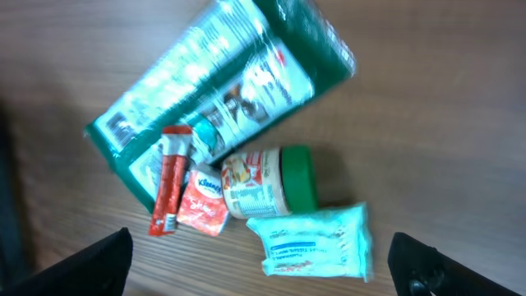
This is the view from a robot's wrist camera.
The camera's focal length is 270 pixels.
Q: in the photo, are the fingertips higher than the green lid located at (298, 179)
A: No.
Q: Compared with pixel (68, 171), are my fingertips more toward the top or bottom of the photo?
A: The fingertips are nearer the bottom of the photo than pixel (68, 171).
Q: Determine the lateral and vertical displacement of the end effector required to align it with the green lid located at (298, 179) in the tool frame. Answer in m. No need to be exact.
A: The sideways and vertical offset from the gripper's axis to the green lid located at (298, 179) is 0.03 m right and 0.05 m down.
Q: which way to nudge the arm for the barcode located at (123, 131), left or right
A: To center on the barcode located at (123, 131), the arm must translate left.
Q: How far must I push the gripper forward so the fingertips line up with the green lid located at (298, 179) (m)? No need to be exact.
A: Counting only the direction the gripper points, the green lid located at (298, 179) is ahead of the jaw tips by 0.13 m.
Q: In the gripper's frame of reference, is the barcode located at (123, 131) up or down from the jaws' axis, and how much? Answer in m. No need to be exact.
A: In the gripper's own frame, the vertical correction needed to align with the barcode located at (123, 131) is 0.05 m down.
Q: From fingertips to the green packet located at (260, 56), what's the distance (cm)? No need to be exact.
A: The Euclidean distance from the gripper fingertips to the green packet located at (260, 56) is 22 cm.
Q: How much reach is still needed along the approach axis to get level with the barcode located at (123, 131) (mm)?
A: For the fingertips to be even with the barcode located at (123, 131), the arm must advance 228 mm.
